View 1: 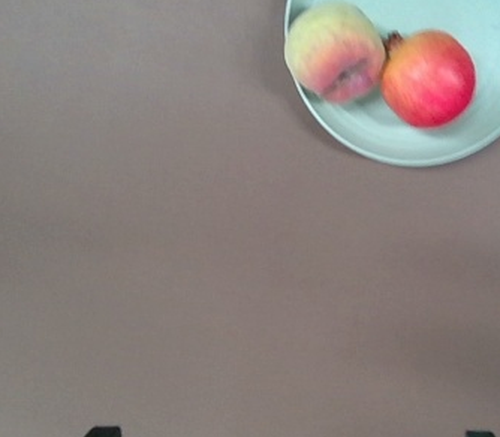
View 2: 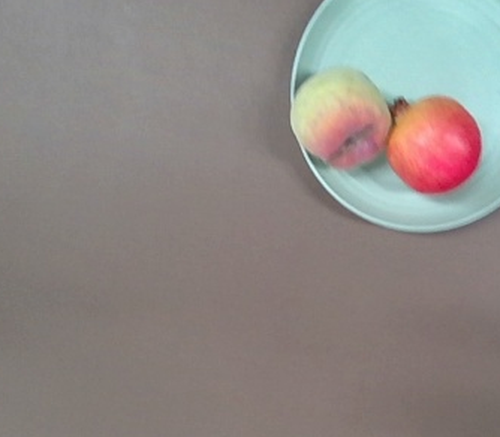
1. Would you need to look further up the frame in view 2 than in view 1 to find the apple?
No.
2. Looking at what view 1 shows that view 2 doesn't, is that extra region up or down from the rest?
Down.
